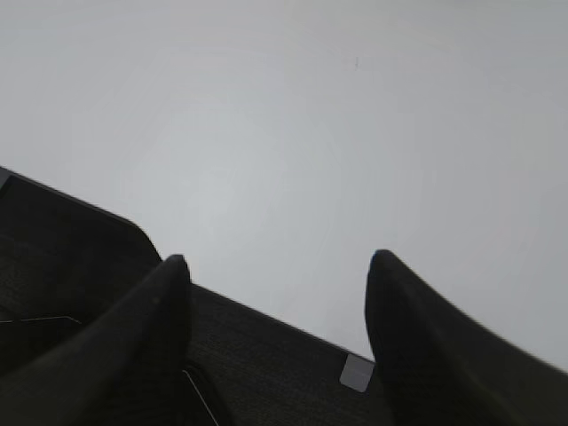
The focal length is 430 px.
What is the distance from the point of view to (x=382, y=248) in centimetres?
32.9

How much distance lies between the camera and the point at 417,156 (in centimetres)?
35.8

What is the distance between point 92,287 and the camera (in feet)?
3.307

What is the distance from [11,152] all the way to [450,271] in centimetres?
35.2

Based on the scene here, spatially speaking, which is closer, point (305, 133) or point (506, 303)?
point (506, 303)

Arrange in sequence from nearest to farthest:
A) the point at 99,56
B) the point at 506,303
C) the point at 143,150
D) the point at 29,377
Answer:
the point at 29,377 → the point at 506,303 → the point at 143,150 → the point at 99,56

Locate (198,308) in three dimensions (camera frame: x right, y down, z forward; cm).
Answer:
(-20.2, 25.8, 100.9)

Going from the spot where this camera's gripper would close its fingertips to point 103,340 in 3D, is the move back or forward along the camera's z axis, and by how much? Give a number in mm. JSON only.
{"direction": "back", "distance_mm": 44}

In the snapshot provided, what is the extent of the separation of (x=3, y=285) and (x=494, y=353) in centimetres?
116.8

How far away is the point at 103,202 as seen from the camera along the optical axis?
0.336 metres

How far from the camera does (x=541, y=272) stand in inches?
12.80

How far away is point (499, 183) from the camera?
1.152ft

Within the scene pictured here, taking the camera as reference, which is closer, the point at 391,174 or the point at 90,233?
the point at 391,174

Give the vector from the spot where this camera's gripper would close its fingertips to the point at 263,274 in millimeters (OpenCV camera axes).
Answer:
(-15, 32, 198)

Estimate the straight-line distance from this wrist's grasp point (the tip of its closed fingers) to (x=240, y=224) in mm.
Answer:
214

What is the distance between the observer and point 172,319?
10.1cm

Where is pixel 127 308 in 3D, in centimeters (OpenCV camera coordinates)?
(-3.2, 2.3, 8.8)

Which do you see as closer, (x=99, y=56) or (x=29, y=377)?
(x=29, y=377)

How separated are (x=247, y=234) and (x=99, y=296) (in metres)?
0.804

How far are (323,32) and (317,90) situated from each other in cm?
6.3

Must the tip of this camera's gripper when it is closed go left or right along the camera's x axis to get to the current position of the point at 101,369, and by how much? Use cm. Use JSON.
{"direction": "left", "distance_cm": 2.8}

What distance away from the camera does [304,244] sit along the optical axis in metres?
0.328

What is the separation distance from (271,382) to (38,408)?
3.202ft

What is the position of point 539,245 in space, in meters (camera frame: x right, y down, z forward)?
(0.192, 0.037, 0.333)

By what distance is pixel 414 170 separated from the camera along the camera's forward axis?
353 mm

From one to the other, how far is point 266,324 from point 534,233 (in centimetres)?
75.2

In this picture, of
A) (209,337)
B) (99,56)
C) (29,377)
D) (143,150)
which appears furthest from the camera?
(209,337)
